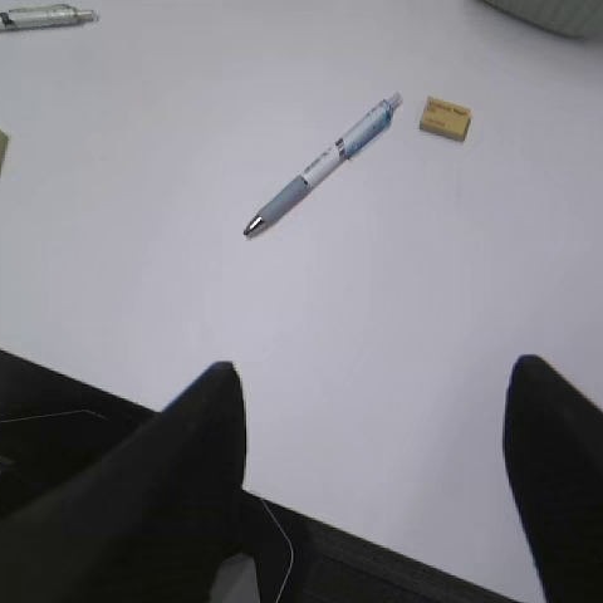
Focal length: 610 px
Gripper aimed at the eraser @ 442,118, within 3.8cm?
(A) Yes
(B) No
B

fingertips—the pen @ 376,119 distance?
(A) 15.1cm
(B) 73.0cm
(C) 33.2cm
C

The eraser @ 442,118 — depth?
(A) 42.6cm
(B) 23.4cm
A

